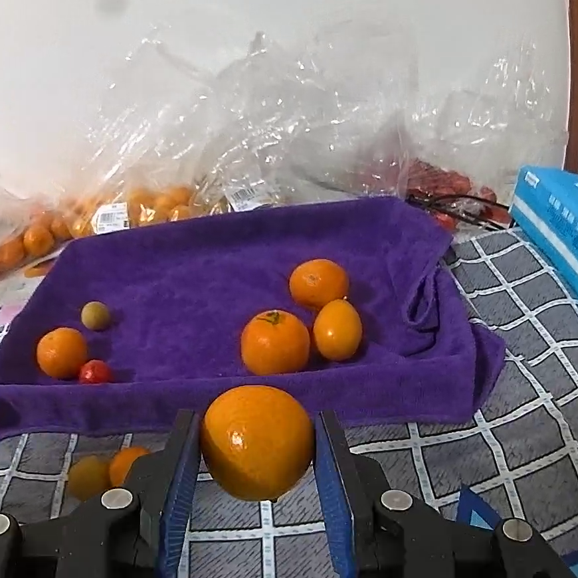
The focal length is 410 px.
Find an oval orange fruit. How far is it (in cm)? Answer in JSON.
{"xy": [258, 442], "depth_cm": 9.9}
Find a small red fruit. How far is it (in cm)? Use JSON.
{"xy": [96, 371], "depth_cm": 25.9}
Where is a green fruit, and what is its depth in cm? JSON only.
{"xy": [96, 317], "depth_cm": 31.3}
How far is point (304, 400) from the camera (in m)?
0.215
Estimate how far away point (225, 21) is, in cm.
39.0
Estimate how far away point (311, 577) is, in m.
0.160
